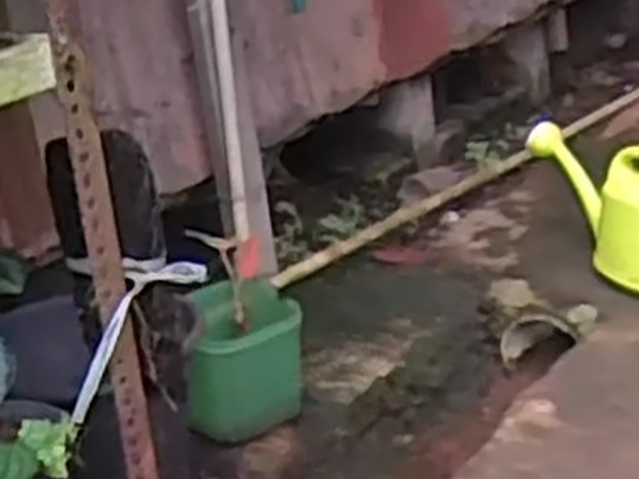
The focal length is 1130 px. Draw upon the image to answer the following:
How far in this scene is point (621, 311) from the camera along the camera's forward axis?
1751 millimetres

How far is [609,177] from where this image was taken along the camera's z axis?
1764 millimetres

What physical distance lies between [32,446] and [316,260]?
1019mm

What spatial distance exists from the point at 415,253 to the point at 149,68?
62.7 cm

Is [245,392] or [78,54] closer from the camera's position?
[78,54]

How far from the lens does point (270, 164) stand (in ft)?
6.59

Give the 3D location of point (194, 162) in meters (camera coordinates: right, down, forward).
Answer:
(-0.184, -0.113, 1.650)

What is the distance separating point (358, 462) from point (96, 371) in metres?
0.79

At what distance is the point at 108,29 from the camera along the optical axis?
1463 mm

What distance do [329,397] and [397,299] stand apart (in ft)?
0.99

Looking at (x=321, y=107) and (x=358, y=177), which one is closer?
(x=321, y=107)

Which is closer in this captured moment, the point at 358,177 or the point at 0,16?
the point at 0,16

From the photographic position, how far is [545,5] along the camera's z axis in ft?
8.76

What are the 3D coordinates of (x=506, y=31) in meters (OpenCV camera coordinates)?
(0.418, -0.467, 2.531)

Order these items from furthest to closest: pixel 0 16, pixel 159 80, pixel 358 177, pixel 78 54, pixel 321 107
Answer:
pixel 358 177
pixel 321 107
pixel 159 80
pixel 0 16
pixel 78 54

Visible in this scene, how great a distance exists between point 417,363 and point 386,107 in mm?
709

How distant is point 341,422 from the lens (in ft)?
4.97

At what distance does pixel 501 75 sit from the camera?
256.4 centimetres

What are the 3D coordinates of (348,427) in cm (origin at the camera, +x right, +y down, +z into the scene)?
(3.6, 24.5, 151.7)

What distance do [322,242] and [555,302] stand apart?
39.7 centimetres

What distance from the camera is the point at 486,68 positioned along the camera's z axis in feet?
8.20

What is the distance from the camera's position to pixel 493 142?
250.0 centimetres

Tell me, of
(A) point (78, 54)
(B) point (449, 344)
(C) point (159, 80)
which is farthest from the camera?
(B) point (449, 344)
